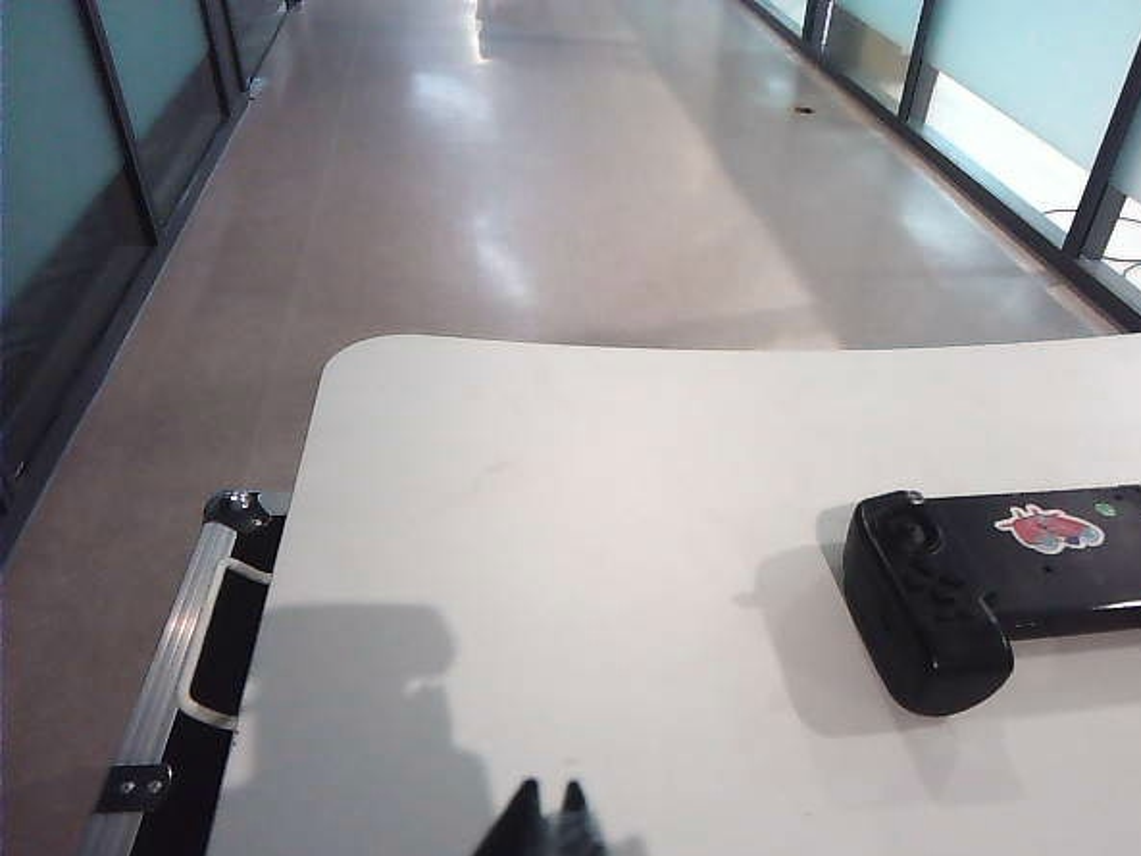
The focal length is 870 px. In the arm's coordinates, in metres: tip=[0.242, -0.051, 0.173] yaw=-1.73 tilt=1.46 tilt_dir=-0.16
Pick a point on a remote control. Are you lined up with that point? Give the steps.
Remote control: pixel (1018, 585)
Spot straight below the gripper: below the picture
Offset right in the picture ~ 0.182 m
Offset up in the picture ~ 0.239 m
Picture right, in the arm's axes = (cos(yaw), sin(yaw)) = (cos(-1.73), sin(-1.73)) = (-0.159, -0.987)
Picture up, in the arm's axes = (-sin(yaw), cos(yaw)) = (0.987, -0.159)
Move = offset right * picture right + offset up * picture up = 0.182 * (-0.159, -0.987) + 0.239 * (0.987, -0.159) = (0.207, -0.218) m
Target = tip + move = (0.242, -0.051) + (0.207, -0.218) = (0.449, -0.269) m
Distance to move = sqrt(0.207**2 + (-0.218)**2) = 0.301 m
Lined up (within 0.02 m)? 0.301 >= 0.02, so no
